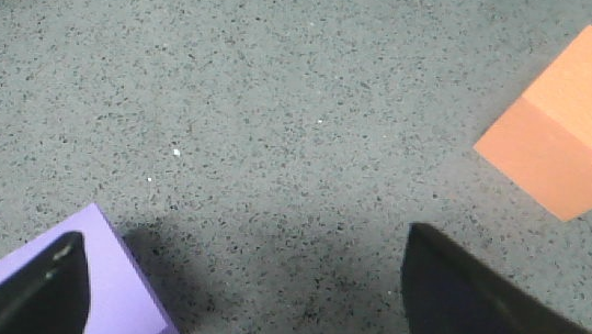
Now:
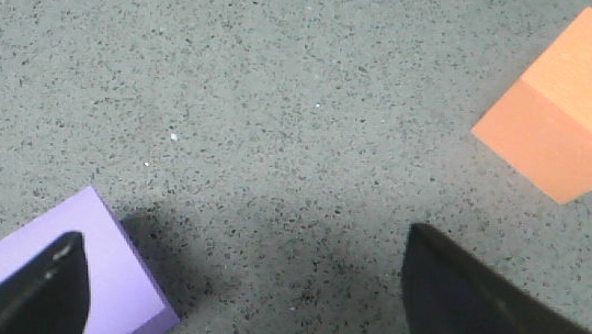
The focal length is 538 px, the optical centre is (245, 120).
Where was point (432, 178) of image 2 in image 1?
[434, 194]
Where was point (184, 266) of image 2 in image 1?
[186, 282]
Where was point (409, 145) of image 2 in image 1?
[411, 161]
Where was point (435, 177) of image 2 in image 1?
[438, 193]
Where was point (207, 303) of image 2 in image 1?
[209, 321]
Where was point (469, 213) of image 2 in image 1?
[472, 230]
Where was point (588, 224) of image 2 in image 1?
[591, 242]
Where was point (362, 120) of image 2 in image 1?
[364, 136]
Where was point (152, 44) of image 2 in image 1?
[156, 59]
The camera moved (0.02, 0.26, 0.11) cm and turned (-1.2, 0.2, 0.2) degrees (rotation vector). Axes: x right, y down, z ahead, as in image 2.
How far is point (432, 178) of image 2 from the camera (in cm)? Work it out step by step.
Same point in image 1: (434, 194)
Lens distortion: small
Without the rotation = (434, 194) rotated by (1.2, -0.2, -0.2) degrees = (432, 182)
Shift in y = 182 − 178 = 4 px, too small to triangulate
Depth by eye ≈ 29.4 cm
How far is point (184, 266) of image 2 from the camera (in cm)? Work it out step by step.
Same point in image 1: (186, 282)
Lens distortion: small
Without the rotation = (186, 282) rotated by (1.2, -0.2, -0.2) degrees = (185, 270)
Shift in y = 270 − 266 = 4 px, too small to triangulate
Depth by eye ≈ 27.2 cm
